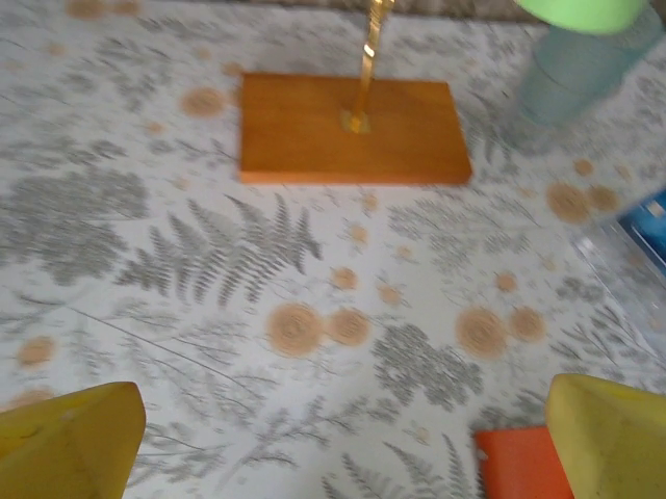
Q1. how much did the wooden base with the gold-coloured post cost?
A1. i can't tell what it cost from a photo.

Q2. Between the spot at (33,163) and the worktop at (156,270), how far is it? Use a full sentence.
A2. Measured in 3D, the distance from the worktop at (156,270) to the spot at (33,163) is 14.8 centimetres.

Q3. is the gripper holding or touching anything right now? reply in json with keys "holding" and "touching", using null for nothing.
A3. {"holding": null, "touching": null}

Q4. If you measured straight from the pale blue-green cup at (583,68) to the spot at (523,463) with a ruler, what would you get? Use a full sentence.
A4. The spot at (523,463) lies at a distance from the pale blue-green cup at (583,68) of about 29.9 centimetres.

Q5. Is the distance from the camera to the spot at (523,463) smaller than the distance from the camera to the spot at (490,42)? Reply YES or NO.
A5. YES.

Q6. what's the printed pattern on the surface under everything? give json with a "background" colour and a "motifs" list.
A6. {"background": "white", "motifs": ["grey fern leaves", "grey leafy sprigs", "tan ringed circles"]}

